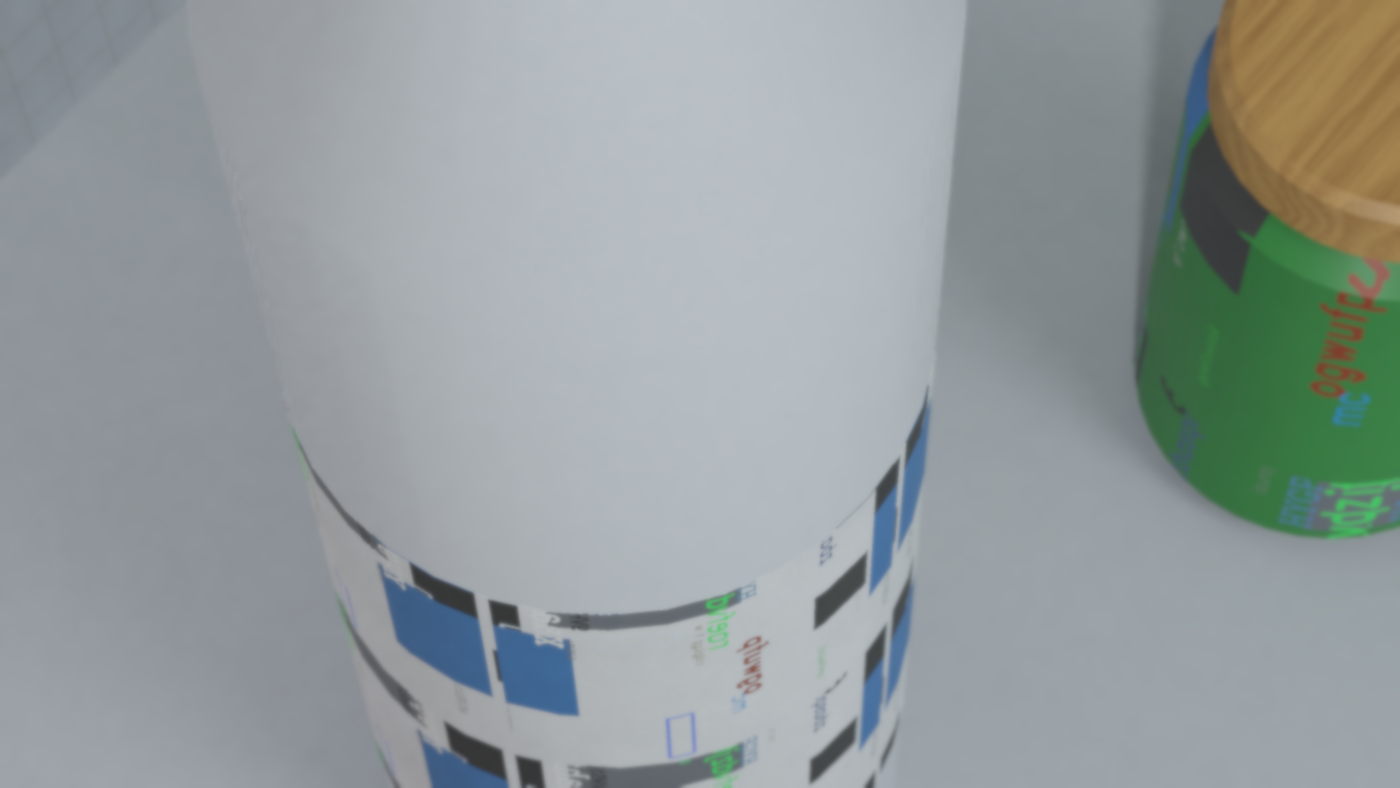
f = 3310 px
Could you estimate how far point 274,196 is from the camera?
[A] 116 centimetres [B] 64 centimetres [C] 36 centimetres [D] 207 centimetres
C
From where this photo was taken, how far away is point 436,667?
[A] 45 centimetres [B] 68 centimetres [C] 30 centimetres
A
Tell me how far it is between point 436,667 and point 1212,18.
[A] 94 centimetres [B] 26 centimetres [C] 50 centimetres [D] 178 centimetres
B
Estimate depth: point 549,102.
[A] 69 centimetres [B] 34 centimetres
B
